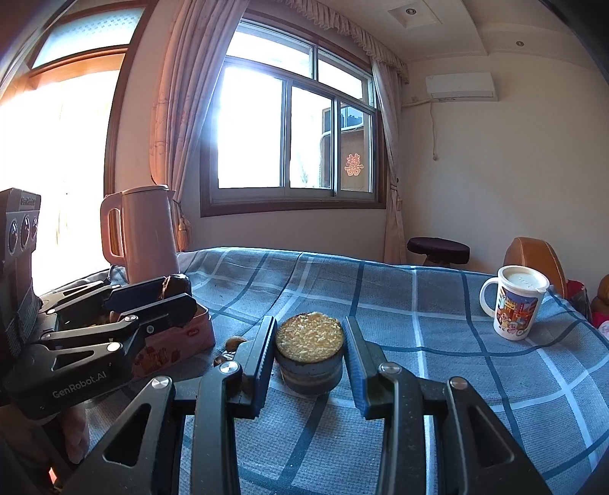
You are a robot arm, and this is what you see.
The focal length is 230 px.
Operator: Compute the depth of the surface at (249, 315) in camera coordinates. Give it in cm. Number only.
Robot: 35.8
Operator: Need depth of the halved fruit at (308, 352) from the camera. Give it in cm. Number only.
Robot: 9.9
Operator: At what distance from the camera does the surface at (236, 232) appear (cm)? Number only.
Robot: 133.3
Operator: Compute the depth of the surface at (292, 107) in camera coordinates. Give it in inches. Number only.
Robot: 55.7
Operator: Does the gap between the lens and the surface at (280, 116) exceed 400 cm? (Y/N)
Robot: N.
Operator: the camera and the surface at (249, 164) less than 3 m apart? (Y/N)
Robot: Y.
